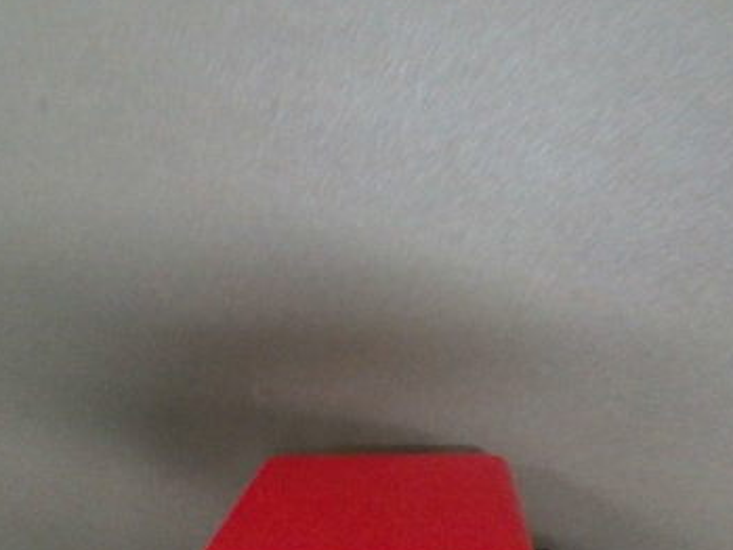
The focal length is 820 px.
est. distance the surface at (66, 181) to the surface at (448, 481) ... 3.9 inches.
further back: the surface at (448, 481) or the surface at (675, 456) ... The surface at (675, 456).
estimated depth of the surface at (66, 181) ... 6.8 inches.
distance camera to the surface at (431, 506) ... 5.2 inches.
estimated 3D distance, the surface at (675, 456) to the surface at (700, 143) ... 2.7 inches.
the surface at (700, 143) camera depth ... 6.6 inches.
